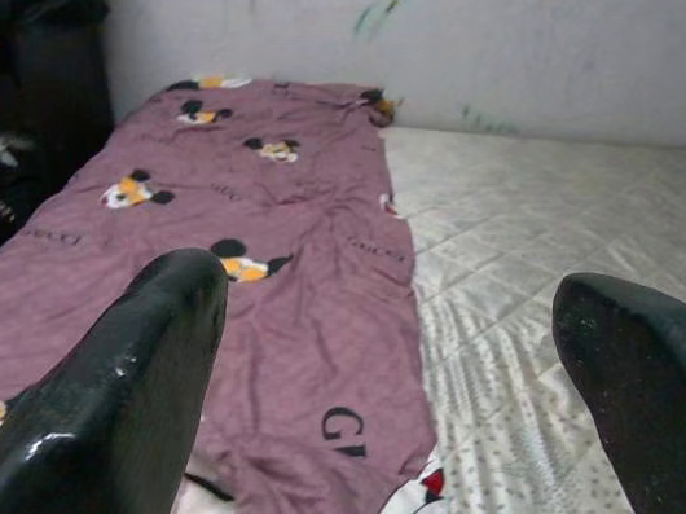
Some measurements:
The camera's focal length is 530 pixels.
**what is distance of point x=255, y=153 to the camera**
About 115.0 centimeters.

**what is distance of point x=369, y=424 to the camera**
About 54.2 centimeters.

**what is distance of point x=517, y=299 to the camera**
About 79.1 centimeters.

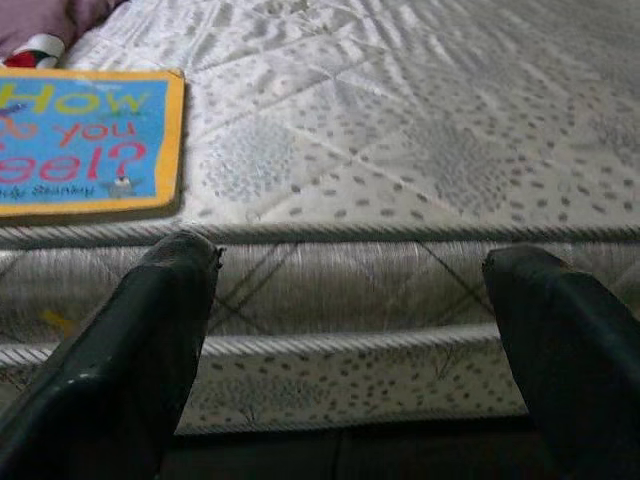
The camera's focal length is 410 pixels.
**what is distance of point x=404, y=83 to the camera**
About 39.9 centimeters.

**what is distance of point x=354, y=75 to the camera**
About 40.9 centimeters.

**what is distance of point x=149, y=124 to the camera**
About 31.7 centimeters.

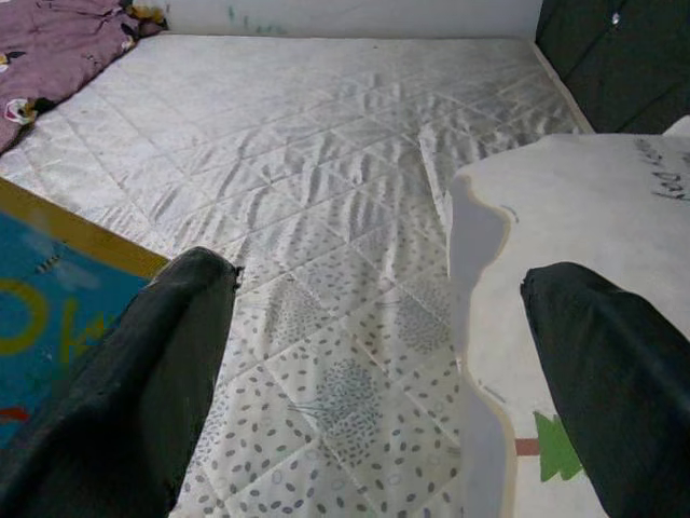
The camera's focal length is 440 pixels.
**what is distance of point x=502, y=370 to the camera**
About 33.6 centimeters.

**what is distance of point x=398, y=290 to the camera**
About 55.4 centimeters.

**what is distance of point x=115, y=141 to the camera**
About 84.2 centimeters.

